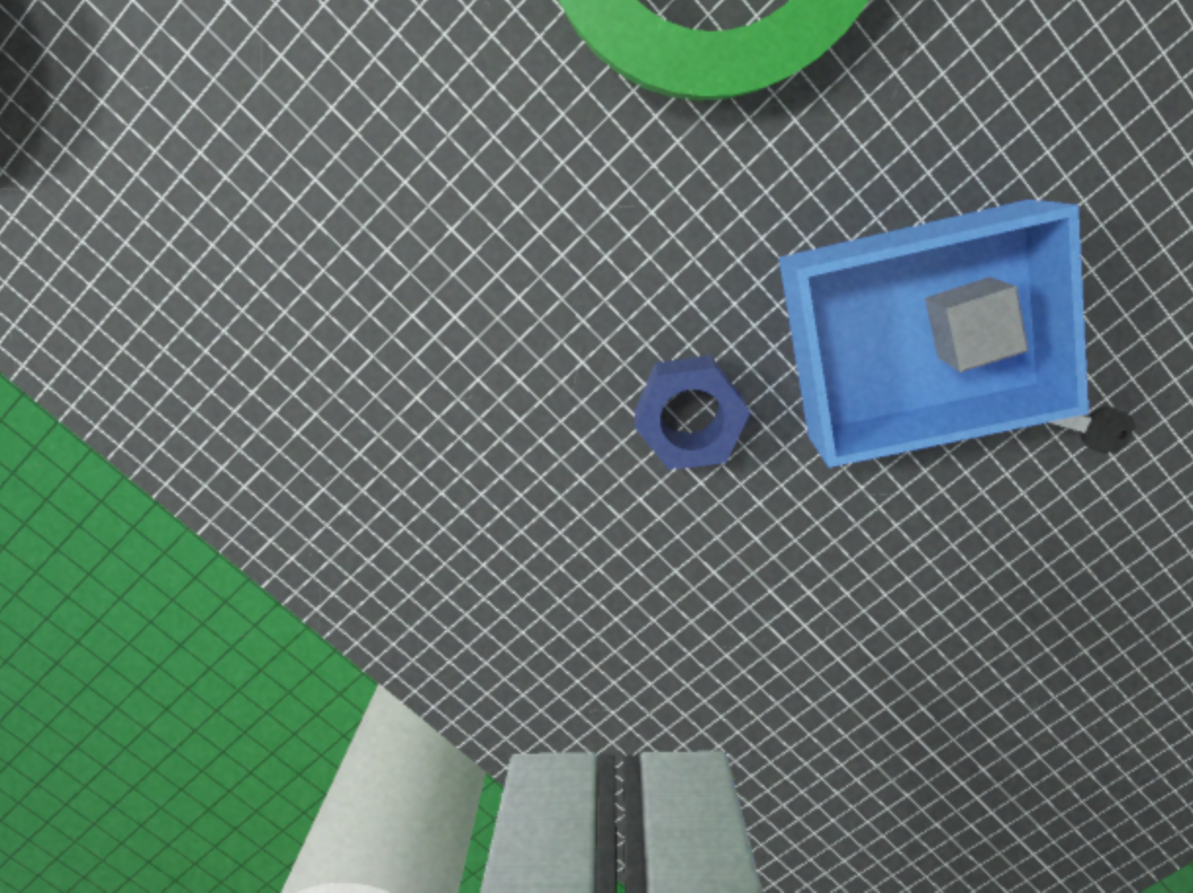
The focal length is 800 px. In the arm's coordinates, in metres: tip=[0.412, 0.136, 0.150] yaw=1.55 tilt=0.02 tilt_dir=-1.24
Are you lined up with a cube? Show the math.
Cube: at (976, 324)
Spot straight below the gripper: (624, 339)
Offset right in the image ≈ 0.125 m
Offset up in the image ≈ 0.012 m
Image right, in the arm's axes = (cos(yaw), sin(yaw)) = (cos(1.55), sin(1.55)) = (0.021, 1.000)
Image up, in the arm's axes = (-sin(yaw), cos(yaw)) = (-1.000, 0.021)
Move = offset right × image right + offset up × image up = 0.125 × (0.021, 1.000) + 0.012 × (-1.000, 0.021) = (-0.009, 0.125) m
Goal = tip + move = (0.412, 0.136) + (-0.009, 0.125) = (0.403, 0.261) m
Length of the move = √((-0.009)² + 0.125²) = 0.125 m
Lined up (within 0.02 m)? 0.125 ≥ 0.02, so no
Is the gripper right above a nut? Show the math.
Nut: at (698, 441)
Spot straight below the gripper: (624, 339)
Offset right in the image ≈ 0.029 m
Offset up in the image ≈ -0.038 m
Image right, in the arm's axes = (cos(yaw), sin(yaw)) = (cos(1.55), sin(1.55)) = (0.021, 1.000)
Image up, in the arm's axes = (-sin(yaw), cos(yaw)) = (-1.000, 0.021)
Move = offset right × image right + offset up × image up = 0.029 × (0.021, 1.000) + (-0.038) × (-1.000, 0.021) = (0.039, 0.028) m
Goal = tip + move = (0.412, 0.136) + (0.039, 0.028) = (0.451, 0.164) m
Length of the move = √(0.039² + 0.028²) = 0.048 m
Lined up (within 0.02 m)? 0.048 ≥ 0.02, so no
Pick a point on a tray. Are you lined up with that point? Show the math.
Tray: at (896, 339)
Spot straight below the gripper: (624, 339)
Offset right in the image ≈ 0.105 m
Offset up in the image ≈ 0.000 m
Image right, in the arm's axes = (cos(yaw), sin(yaw)) = (cos(1.55), sin(1.55)) = (0.021, 1.000)
Image up, in the arm's axes = (-sin(yaw), cos(yaw)) = (-1.000, 0.021)
Move = offset right × image right + offset up × image up = 0.105 × (0.021, 1.000) + 0.000 × (-1.000, 0.021) = (0.002, 0.105) m
Goal = tip + move = (0.412, 0.136) + (0.002, 0.105) = (0.414, 0.241) m
Length of the move = √(0.002² + 0.105²) = 0.105 m
Lined up (within 0.02 m)? 0.105 ≥ 0.02, so no
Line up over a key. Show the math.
Key: at (1101, 429)
Spot straight below the gripper: (624, 339)
Offset right in the image ≈ 0.191 m
Offset up in the image ≈ -0.037 m
Image right, in the arm's axes = (cos(yaw), sin(yaw)) = (cos(1.55), sin(1.55)) = (0.021, 1.000)
Image up, in the arm's axes = (-sin(yaw), cos(yaw)) = (-1.000, 0.021)
Move = offset right × image right + offset up × image up = 0.191 × (0.021, 1.000) + (-0.037) × (-1.000, 0.021) = (0.041, 0.190) m
Goal = tip + move = (0.412, 0.136) + (0.041, 0.190) = (0.453, 0.326) m
Length of the move = √(0.041² + 0.190²) = 0.194 m
Already lined up (within 0.02 m)? 0.194 ≥ 0.02, so no
